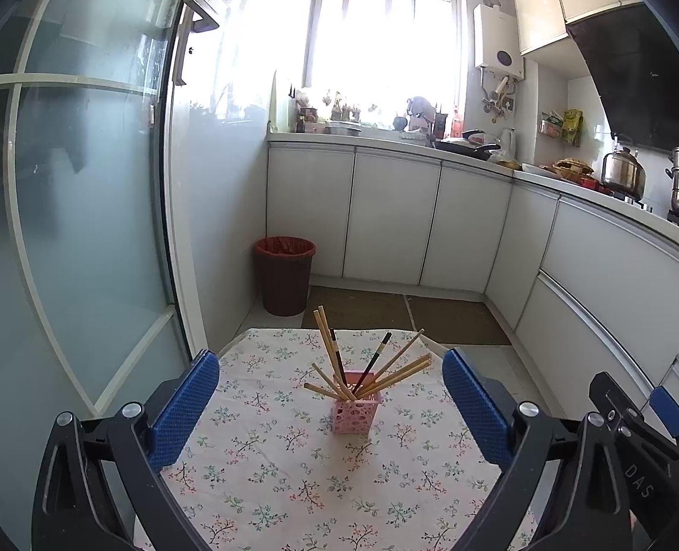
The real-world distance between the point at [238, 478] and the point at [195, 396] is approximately 39.1 centimeters.
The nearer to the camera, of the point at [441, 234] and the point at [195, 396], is the point at [195, 396].
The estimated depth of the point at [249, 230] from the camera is 110.8 centimeters.
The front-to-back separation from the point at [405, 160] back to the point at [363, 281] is 29.3 centimeters.
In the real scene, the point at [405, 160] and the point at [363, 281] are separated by 65.0 centimeters, point to point.
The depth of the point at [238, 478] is 33.5 centimeters.
